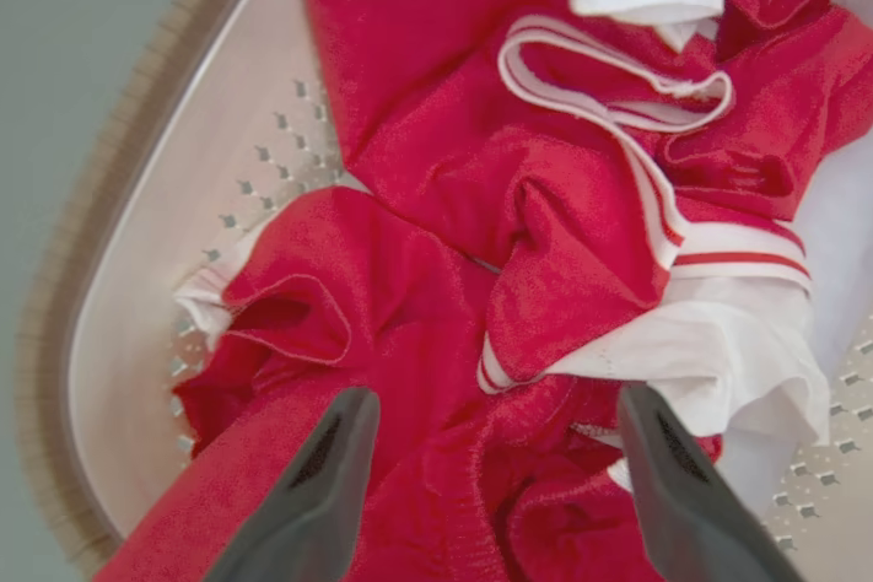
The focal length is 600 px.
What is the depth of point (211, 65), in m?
0.164
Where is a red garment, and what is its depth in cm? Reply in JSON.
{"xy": [510, 177], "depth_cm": 18.6}
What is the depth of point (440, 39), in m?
0.187
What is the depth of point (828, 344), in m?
0.217
